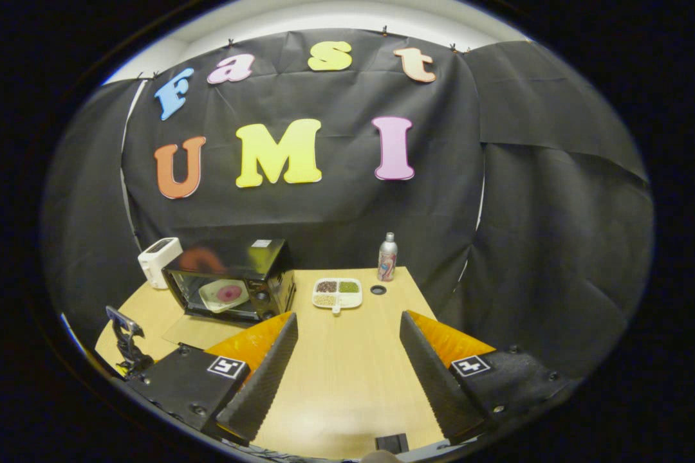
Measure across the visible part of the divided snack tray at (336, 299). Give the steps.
True span ≈ 15.7 cm
Opposite edges: (312, 296), (361, 296)
Apparent span = 361 − 312 = 49 px
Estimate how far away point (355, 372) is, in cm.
36.1
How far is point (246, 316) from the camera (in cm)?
49.2
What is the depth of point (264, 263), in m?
0.48
